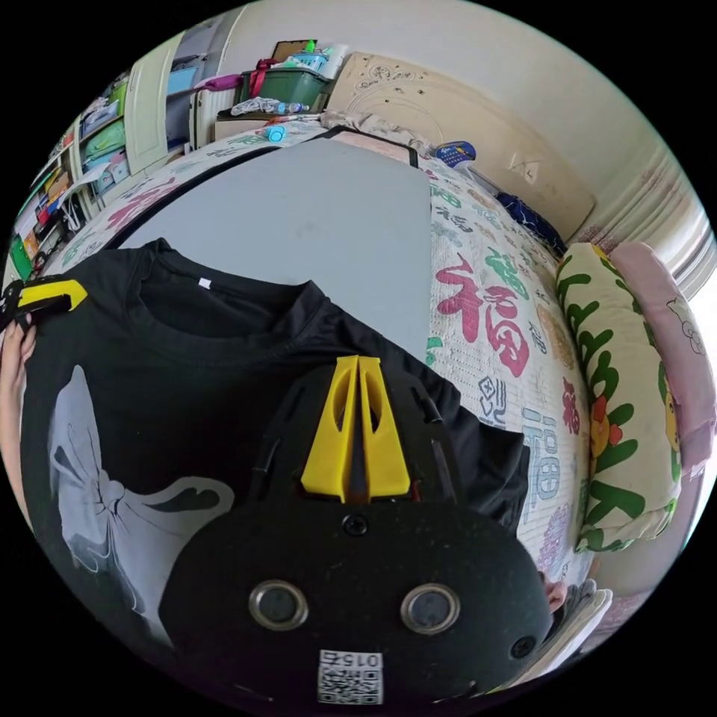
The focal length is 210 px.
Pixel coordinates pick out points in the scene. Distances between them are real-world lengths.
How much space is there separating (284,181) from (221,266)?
0.337 m

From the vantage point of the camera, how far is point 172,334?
187mm

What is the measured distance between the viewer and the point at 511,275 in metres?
0.535

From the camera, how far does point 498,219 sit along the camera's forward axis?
0.828 m

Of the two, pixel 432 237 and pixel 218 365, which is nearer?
pixel 218 365

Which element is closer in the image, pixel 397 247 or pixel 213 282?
pixel 213 282

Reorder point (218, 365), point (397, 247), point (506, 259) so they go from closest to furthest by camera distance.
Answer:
point (218, 365)
point (397, 247)
point (506, 259)

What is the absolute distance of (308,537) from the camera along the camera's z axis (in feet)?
0.136

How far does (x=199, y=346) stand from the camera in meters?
0.193

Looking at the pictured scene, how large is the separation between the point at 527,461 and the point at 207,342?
0.510 metres

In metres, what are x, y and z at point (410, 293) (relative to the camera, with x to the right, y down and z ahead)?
(0.090, -0.115, 0.326)

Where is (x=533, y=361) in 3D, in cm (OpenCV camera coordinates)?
(42.5, -0.6, 39.5)

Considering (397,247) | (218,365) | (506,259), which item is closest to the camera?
(218,365)

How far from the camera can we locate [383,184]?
1.667 ft

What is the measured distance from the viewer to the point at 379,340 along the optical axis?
246mm

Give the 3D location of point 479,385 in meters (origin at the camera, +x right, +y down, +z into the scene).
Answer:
(0.197, 0.034, 0.301)

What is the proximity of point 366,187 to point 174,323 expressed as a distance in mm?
570

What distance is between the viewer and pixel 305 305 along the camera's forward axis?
0.230 metres

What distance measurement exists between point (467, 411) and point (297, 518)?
28.5 cm

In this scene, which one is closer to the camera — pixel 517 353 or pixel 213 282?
pixel 213 282

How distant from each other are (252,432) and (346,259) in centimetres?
28.1

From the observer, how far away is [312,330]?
0.224m

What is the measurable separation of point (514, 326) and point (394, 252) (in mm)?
329
